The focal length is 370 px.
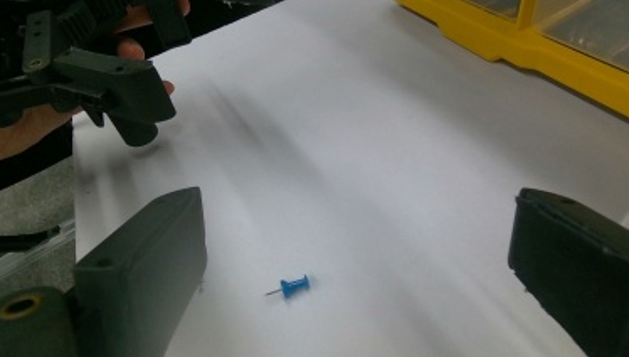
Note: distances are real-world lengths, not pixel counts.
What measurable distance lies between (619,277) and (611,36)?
0.18 m

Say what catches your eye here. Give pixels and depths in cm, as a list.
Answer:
- blue pushpin [295,287]: 18.0 cm

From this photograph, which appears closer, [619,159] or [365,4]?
[619,159]

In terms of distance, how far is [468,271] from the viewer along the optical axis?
16.6 cm

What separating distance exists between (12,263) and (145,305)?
1491 mm

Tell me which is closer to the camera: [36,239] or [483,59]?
[483,59]

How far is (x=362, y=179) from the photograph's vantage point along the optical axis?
0.702 ft

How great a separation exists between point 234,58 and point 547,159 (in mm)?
261

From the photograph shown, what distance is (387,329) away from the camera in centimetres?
15.8

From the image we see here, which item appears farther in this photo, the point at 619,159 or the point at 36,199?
the point at 36,199

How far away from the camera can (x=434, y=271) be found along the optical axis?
0.17 metres

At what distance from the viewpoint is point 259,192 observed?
0.22 m

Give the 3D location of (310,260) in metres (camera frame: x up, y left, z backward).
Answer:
(-0.042, 0.002, -0.188)

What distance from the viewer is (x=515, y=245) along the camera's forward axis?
3.37 inches

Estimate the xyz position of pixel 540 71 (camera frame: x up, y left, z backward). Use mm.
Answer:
(66, -139, -220)

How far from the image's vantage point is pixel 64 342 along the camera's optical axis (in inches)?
1.99

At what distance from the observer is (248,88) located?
29.7 cm

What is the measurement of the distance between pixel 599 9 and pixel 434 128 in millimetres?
101
